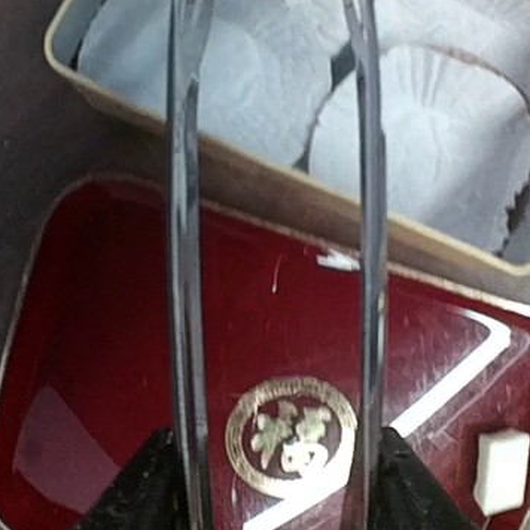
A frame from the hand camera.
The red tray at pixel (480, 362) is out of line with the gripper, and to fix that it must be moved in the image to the left.
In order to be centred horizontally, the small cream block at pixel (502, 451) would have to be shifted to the left.
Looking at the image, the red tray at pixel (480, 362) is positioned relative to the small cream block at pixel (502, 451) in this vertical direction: up.
